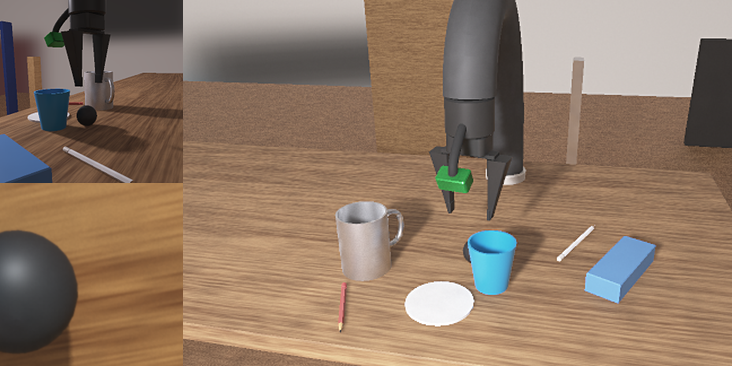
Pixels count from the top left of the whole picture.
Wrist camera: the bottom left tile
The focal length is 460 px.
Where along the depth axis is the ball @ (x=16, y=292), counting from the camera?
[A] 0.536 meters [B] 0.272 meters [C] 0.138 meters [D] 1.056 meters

C

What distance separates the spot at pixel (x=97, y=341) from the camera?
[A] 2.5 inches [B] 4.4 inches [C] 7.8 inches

C

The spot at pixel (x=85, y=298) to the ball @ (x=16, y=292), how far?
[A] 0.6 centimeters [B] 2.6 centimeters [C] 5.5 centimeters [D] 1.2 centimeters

C

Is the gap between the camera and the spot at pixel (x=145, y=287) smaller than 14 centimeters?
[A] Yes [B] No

B

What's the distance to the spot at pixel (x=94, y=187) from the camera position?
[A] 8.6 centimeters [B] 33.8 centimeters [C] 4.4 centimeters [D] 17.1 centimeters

D

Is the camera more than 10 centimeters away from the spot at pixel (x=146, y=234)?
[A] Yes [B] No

A

